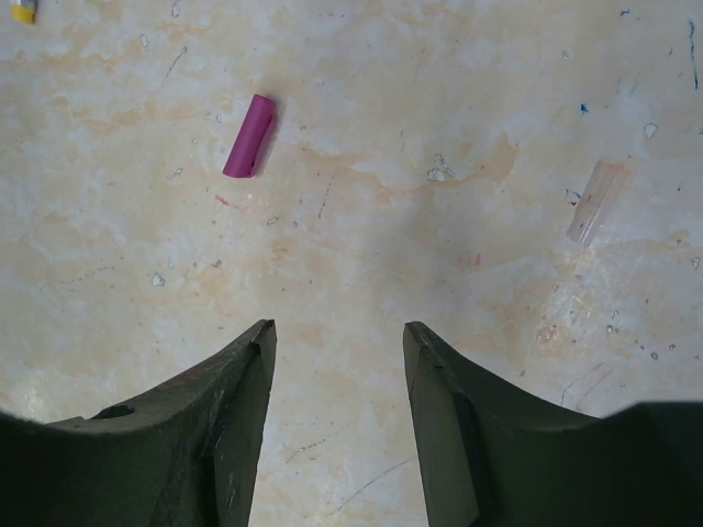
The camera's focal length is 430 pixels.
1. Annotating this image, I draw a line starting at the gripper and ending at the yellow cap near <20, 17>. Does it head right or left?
left
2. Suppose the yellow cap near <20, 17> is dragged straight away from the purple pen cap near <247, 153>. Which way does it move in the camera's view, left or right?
left
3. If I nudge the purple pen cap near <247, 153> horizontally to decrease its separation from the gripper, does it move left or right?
right
